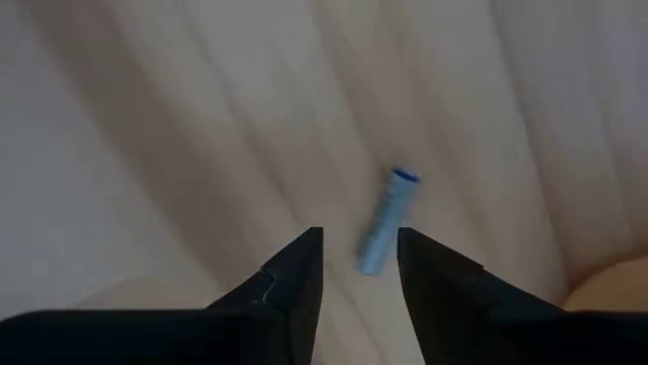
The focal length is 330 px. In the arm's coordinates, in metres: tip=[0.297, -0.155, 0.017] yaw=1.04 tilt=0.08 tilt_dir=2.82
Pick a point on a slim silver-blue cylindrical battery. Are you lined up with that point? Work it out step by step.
Slim silver-blue cylindrical battery: at (377, 246)
Spot straight below the gripper: (353, 212)
Gap right in the picture ≈ 0.010 m
Gap up in the picture ≈ -0.015 m
Picture right, in the arm's axes = (cos(yaw), sin(yaw)) = (cos(1.04), sin(1.04)) = (0.506, 0.862)
Picture up, in the arm's axes = (-sin(yaw), cos(yaw)) = (-0.862, 0.506)
Move = gap right × picture right + gap up × picture up = 0.010 × (0.506, 0.862) + (-0.015) × (-0.862, 0.506) = (0.018, 0.001) m
Target = tip + move = (0.297, -0.155) + (0.018, 0.001) = (0.315, -0.154) m
Distance to move = √(0.018² + 0.001²) = 0.018 m
Lined up (within 0.02 m)? 0.018 < 0.02, so yes
